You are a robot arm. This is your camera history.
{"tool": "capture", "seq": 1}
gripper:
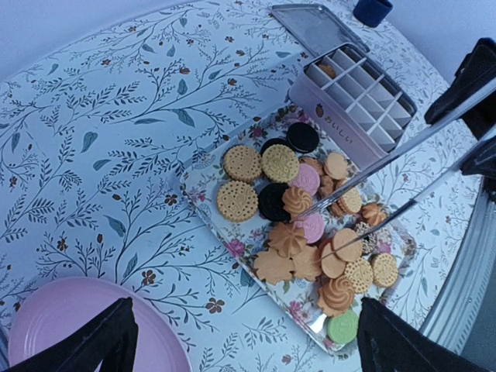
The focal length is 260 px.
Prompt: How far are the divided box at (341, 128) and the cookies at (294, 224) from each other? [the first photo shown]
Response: 15.6 cm

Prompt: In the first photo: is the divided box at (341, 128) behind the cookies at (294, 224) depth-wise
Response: Yes

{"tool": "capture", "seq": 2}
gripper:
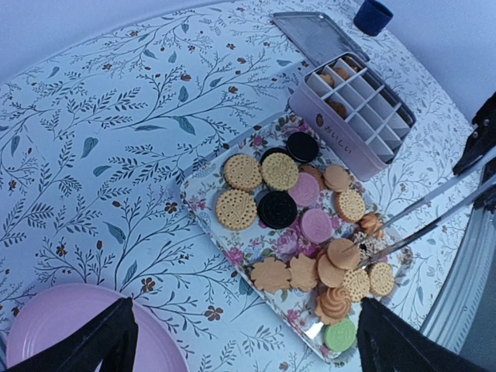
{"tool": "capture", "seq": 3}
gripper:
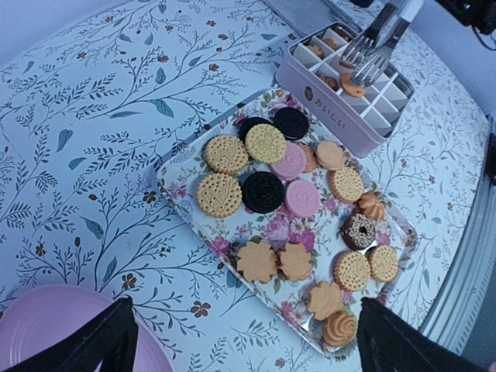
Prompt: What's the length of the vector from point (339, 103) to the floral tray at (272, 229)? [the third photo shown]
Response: 17.2 cm

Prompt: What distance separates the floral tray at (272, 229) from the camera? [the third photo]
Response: 28.0 cm

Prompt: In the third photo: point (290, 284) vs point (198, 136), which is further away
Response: Point (198, 136)

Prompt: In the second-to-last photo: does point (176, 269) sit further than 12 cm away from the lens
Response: Yes

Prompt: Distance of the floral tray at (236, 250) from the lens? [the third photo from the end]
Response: 28.3 cm

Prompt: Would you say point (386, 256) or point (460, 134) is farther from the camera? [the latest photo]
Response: Point (460, 134)

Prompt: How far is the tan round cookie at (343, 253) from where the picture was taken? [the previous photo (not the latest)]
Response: 29.6 cm

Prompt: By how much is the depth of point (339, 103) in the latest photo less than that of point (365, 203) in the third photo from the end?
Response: 4.6 cm

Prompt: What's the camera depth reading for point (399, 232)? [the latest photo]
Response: 32.1 cm

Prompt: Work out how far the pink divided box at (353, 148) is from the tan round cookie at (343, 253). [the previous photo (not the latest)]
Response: 14.5 cm

